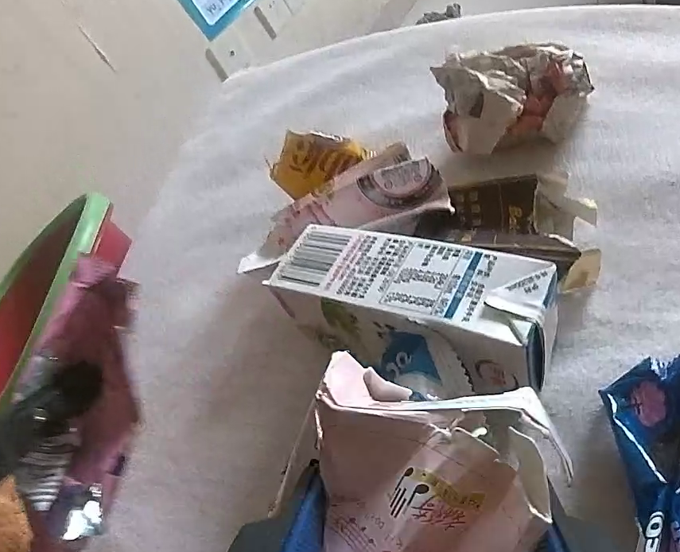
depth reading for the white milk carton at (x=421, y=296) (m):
0.169
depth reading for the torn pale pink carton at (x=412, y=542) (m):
0.088
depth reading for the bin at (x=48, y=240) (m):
0.472
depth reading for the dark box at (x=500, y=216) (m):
0.221
